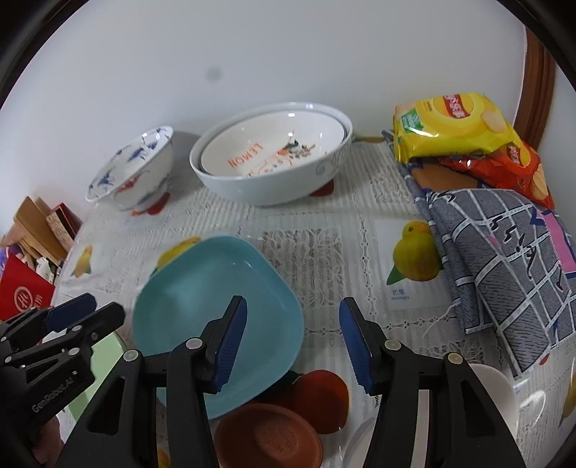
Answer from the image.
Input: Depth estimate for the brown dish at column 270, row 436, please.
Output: approximately 11.2 centimeters
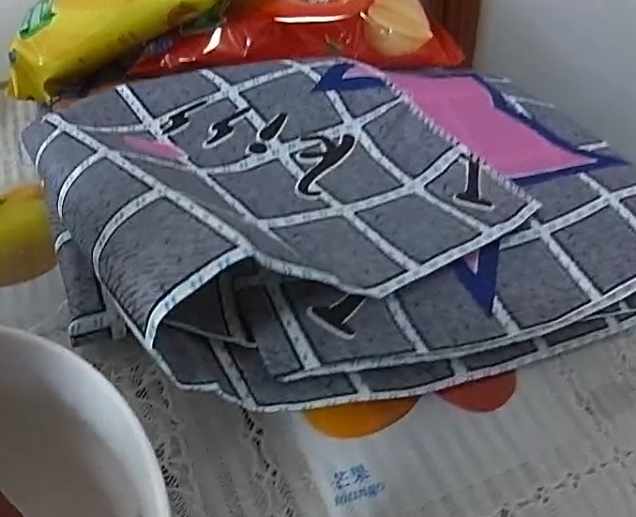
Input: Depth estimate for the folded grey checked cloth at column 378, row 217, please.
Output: approximately 22.0 centimeters
